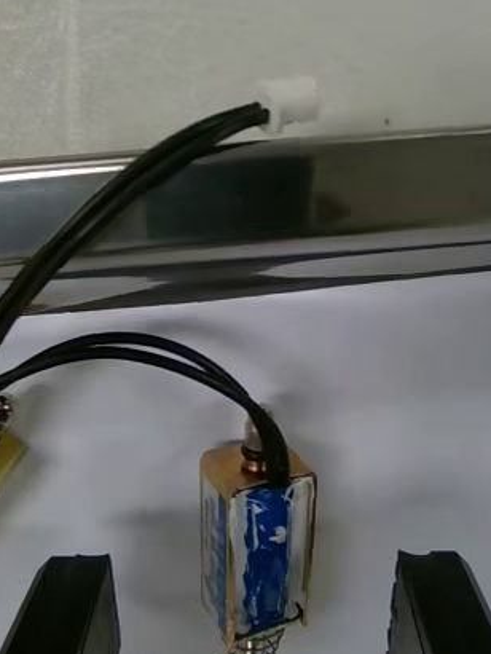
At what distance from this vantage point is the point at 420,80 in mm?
101

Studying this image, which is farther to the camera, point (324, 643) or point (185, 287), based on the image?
point (324, 643)

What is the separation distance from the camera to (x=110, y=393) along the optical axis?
11.2cm

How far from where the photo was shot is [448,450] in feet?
0.388

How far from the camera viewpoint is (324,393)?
0.113m

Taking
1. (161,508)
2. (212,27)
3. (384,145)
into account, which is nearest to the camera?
(384,145)

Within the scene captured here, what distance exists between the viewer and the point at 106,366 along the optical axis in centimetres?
11.0

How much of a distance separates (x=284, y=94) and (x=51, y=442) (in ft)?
0.238

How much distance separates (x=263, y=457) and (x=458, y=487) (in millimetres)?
42

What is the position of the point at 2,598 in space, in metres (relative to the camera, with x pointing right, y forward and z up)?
(-0.046, 0.123, -0.051)

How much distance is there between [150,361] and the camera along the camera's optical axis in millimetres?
107

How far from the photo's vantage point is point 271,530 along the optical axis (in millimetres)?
103

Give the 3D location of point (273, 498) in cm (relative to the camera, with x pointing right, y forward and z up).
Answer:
(0.4, 10.1, -2.7)

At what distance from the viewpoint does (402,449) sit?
0.386ft

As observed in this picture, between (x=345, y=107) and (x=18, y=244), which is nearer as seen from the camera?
(x=18, y=244)

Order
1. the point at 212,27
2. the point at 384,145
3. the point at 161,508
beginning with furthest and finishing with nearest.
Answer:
the point at 161,508, the point at 212,27, the point at 384,145

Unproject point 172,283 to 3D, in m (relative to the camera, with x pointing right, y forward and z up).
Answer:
(-0.012, 0.106, 0.007)

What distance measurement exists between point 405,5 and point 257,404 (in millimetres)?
70

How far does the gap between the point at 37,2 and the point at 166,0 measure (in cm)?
2.0

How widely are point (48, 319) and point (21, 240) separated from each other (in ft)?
0.103

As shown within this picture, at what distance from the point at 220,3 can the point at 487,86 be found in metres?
0.047

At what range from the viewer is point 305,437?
0.380 feet

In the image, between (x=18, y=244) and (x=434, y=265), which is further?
(x=434, y=265)
